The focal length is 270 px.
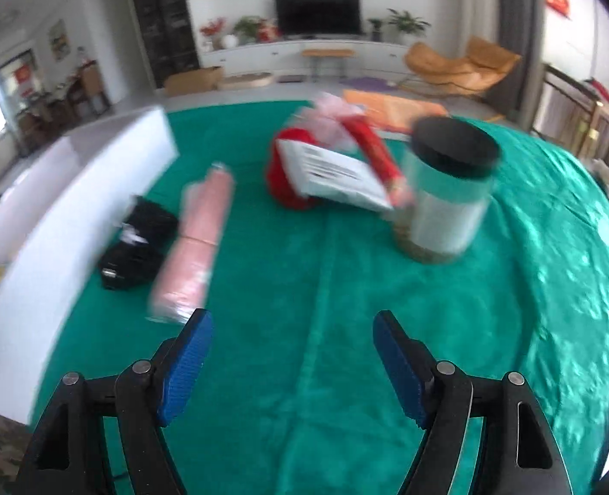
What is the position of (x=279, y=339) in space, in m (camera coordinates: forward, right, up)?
(0.191, -0.018, -0.069)

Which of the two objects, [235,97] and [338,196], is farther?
[235,97]

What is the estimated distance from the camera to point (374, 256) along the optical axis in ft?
0.767

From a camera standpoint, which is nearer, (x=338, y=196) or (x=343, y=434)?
(x=343, y=434)

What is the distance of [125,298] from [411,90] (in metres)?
2.467

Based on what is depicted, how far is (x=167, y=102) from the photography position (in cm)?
235.0

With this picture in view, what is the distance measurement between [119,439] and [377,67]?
294.9 centimetres

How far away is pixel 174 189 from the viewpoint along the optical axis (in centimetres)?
32.7

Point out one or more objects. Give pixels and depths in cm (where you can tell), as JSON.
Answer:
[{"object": "clear jar", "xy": [445, 199]}, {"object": "pink roll", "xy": [195, 251], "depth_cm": 21.8}, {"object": "white packet", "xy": [329, 173], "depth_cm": 23.7}]

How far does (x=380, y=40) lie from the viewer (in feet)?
6.635

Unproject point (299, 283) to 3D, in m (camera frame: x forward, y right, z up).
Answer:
(0.221, -0.004, -0.030)

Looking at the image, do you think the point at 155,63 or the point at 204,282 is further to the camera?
the point at 155,63

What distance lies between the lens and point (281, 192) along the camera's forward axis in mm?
268

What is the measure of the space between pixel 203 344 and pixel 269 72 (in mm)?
3018

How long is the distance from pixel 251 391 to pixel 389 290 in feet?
0.438

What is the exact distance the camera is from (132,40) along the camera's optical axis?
2.539 meters

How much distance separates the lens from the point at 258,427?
15.0cm

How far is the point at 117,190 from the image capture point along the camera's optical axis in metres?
0.274
